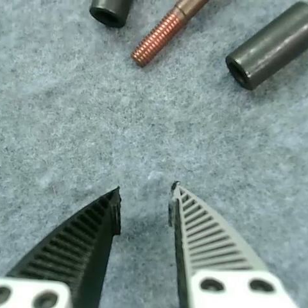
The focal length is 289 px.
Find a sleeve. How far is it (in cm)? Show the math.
Position in the image: (275, 44)
Opposite edges: (263, 28), (289, 61)
Apparent size = √((289 - 263)² + (61 - 28)²) = 42 px
Real size ≈ 1.7 cm
Distance = focal length × real size / apparent size = 289 × 1.7 / 42 = 11.7 cm
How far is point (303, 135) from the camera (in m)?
0.122
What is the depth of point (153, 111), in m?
0.139
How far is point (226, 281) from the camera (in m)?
0.075
